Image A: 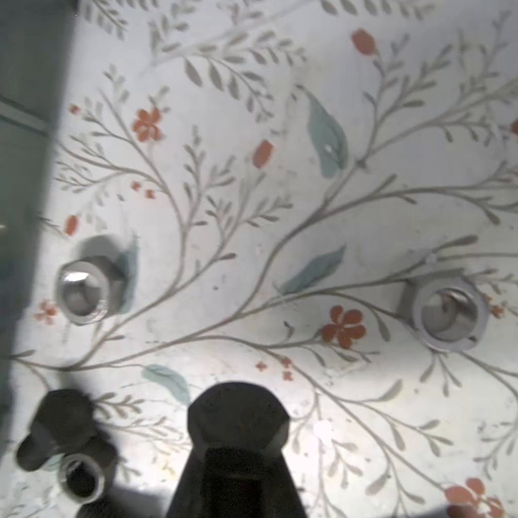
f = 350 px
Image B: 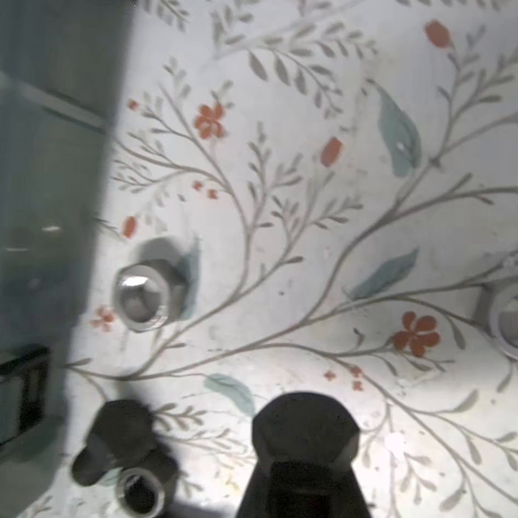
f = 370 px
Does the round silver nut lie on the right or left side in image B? Left.
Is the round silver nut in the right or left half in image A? Left.
